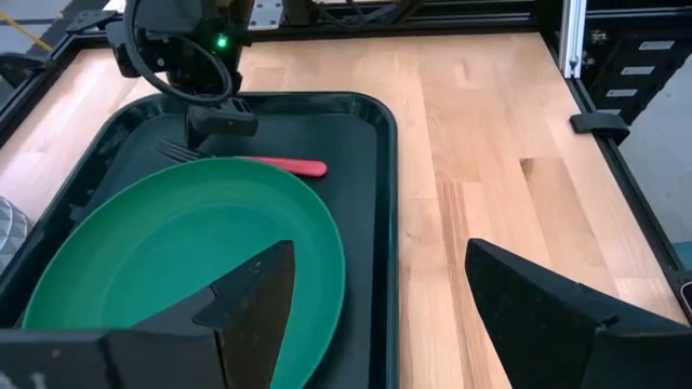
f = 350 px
Operator: Which way does the plate located at 186,225 travel if it's shoved inward, toward the photo's middle, left or right?
A) left B) right
Robot: B)
Operator: To centre the plate located at 186,225 by extending the frame, which side should I extend, right or left?
A) left B) right
Robot: A)
